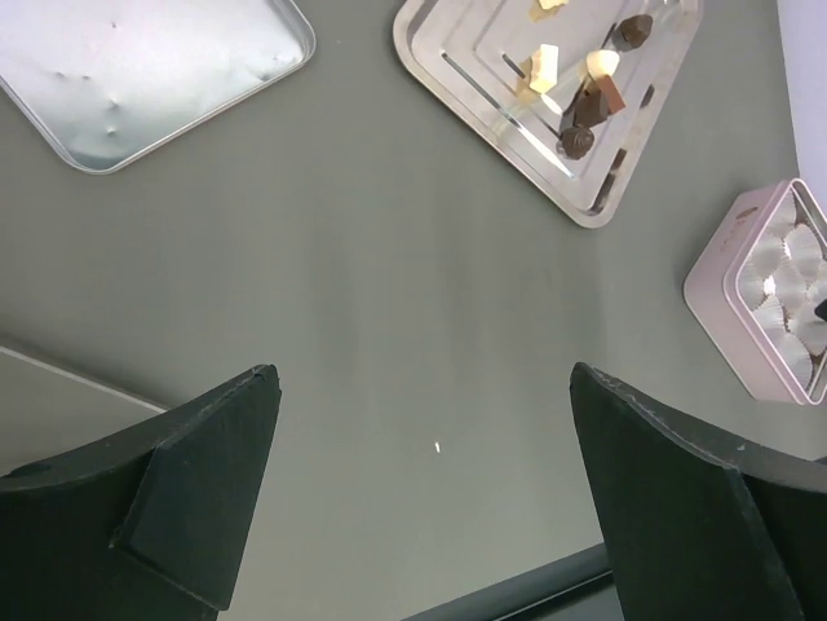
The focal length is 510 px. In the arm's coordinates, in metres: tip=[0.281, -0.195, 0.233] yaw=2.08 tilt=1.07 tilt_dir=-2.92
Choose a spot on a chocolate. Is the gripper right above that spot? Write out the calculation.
Chocolate: at (578, 139)
Spot straight below the gripper: (280, 377)
Offset right in the picture ≈ 0.255 m
Offset up in the picture ≈ 0.214 m
Picture right, in the arm's axes = (cos(yaw), sin(yaw)) = (cos(2.08), sin(2.08)) = (-0.487, 0.873)
Picture up, in the arm's axes = (-sin(yaw), cos(yaw)) = (-0.873, -0.487)
Move = offset right × picture right + offset up × picture up = 0.255 × (-0.487, 0.873) + 0.214 × (-0.873, -0.487) = (-0.311, 0.118) m
Goal = tip + move = (0.281, -0.195) + (-0.311, 0.118) = (-0.030, -0.077) m
Distance to move = √((-0.311)² + 0.118²) = 0.333 m
Lined up (within 0.02 m)? 0.333 ≥ 0.02, so no
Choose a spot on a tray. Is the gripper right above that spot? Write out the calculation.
Tray: at (467, 48)
Spot straight below the gripper: (280, 377)
Offset right in the picture ≈ 0.144 m
Offset up in the picture ≈ 0.277 m
Picture right, in the arm's axes = (cos(yaw), sin(yaw)) = (cos(2.08), sin(2.08)) = (-0.487, 0.873)
Picture up, in the arm's axes = (-sin(yaw), cos(yaw)) = (-0.873, -0.487)
Move = offset right × picture right + offset up × picture up = 0.144 × (-0.487, 0.873) + 0.277 × (-0.873, -0.487) = (-0.312, -0.009) m
Goal = tip + move = (0.281, -0.195) + (-0.312, -0.009) = (-0.031, -0.204) m
Distance to move = √((-0.312)² + (-0.009)²) = 0.312 m
Lined up (within 0.02 m)? 0.312 ≥ 0.02, so no
